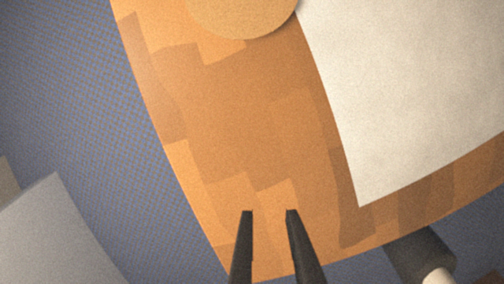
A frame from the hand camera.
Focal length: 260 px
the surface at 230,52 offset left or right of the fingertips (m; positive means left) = 0.030
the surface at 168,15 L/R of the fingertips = left
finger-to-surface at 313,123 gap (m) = 0.099
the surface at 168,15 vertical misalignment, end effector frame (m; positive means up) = 0.139
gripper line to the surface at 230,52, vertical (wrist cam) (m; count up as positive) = 0.104
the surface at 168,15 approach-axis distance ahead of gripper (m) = 0.079
